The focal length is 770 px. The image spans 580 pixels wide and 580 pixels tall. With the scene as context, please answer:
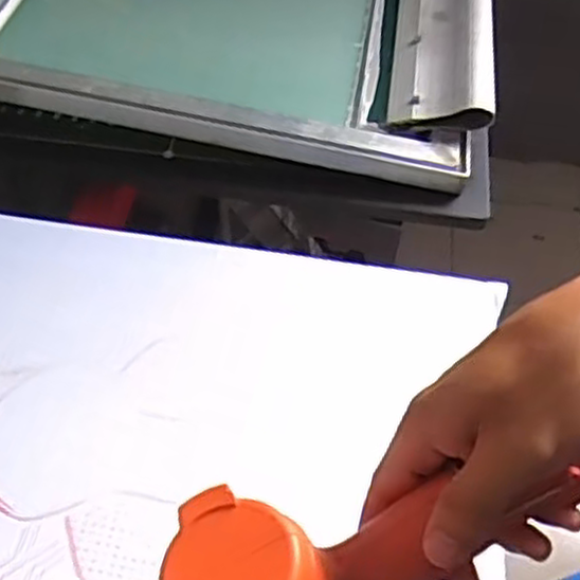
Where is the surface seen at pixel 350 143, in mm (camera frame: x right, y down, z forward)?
(57, -139, 728)

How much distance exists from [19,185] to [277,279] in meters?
0.308

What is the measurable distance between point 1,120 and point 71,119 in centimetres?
8.8

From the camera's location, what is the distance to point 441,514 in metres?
0.321

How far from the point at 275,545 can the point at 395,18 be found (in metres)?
0.702

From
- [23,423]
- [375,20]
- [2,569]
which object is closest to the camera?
[2,569]

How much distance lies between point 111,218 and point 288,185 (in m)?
0.193

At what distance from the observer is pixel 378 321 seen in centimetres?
68.6

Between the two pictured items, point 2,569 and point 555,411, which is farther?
point 2,569

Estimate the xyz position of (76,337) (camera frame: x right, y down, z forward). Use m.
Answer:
(-0.177, 0.039, 0.636)

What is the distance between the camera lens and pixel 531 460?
1.011 ft

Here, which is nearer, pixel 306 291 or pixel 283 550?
pixel 283 550

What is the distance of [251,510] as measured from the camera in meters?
0.324

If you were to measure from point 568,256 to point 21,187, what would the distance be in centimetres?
155.0

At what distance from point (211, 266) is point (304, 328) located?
0.324ft

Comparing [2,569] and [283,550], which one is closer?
[283,550]

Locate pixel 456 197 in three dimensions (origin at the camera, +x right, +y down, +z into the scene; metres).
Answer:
(0.157, -0.088, 0.741)

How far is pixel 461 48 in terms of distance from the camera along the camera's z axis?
0.803 meters

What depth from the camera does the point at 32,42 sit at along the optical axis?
0.832m

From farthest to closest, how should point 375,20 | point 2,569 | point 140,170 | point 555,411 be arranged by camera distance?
1. point 375,20
2. point 140,170
3. point 2,569
4. point 555,411

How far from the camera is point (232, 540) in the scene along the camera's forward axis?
1.045 feet

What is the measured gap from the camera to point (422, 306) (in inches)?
27.06

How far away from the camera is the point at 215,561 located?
315 millimetres
